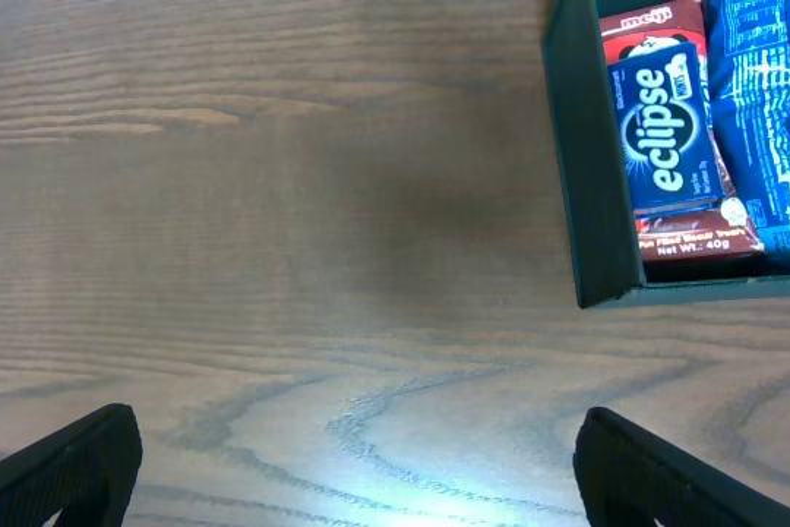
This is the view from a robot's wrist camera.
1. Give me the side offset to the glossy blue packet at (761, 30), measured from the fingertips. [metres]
0.198 to the right
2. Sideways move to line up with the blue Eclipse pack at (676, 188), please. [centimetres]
14.5 to the right
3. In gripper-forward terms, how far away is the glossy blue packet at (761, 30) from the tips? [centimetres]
18.5
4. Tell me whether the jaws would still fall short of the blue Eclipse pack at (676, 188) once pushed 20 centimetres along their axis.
No.
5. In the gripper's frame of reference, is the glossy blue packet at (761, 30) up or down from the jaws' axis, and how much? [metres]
0.074 up
